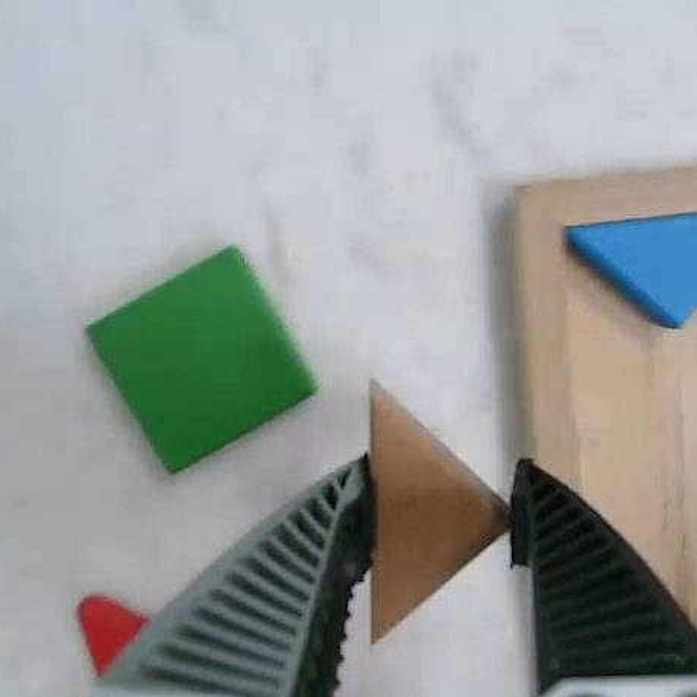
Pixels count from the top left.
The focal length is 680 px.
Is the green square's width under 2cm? no
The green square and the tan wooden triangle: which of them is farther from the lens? The green square, by depth.
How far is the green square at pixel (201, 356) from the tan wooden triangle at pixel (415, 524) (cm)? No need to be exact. It comes to 6cm.
